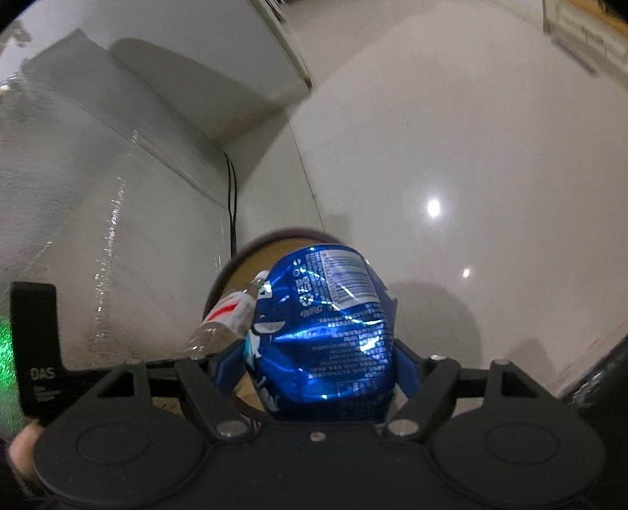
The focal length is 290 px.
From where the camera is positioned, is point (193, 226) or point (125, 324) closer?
point (125, 324)

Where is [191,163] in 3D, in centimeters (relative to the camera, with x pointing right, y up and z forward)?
(-36.0, 30.3, 71.7)

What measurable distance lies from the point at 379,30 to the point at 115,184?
123.7 centimetres

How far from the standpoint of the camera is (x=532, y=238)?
0.48 m

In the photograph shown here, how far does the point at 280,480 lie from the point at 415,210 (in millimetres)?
635

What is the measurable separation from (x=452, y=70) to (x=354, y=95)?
1.143 feet

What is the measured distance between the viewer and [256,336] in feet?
0.41

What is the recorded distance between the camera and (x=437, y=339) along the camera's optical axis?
1.659 ft

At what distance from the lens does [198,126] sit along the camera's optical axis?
0.90 meters

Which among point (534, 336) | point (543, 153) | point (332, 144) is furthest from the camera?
point (332, 144)

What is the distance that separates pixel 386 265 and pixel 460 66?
74.0 centimetres

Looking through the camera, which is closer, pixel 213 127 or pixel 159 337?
pixel 159 337

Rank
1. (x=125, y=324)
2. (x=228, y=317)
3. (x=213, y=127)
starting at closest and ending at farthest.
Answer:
1. (x=228, y=317)
2. (x=125, y=324)
3. (x=213, y=127)

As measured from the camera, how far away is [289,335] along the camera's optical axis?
119mm

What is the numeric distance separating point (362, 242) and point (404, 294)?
0.505ft

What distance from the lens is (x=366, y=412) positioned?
10.5cm

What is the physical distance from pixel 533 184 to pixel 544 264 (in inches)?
7.64

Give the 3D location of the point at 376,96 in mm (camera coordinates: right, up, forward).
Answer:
(176, 556, 791)

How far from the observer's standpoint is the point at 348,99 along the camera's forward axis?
83.6cm

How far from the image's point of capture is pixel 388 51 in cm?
86.1

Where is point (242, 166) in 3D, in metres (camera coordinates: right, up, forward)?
(-0.263, 0.357, 0.918)

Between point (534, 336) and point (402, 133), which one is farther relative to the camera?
point (402, 133)

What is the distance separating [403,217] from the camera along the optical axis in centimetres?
62.0
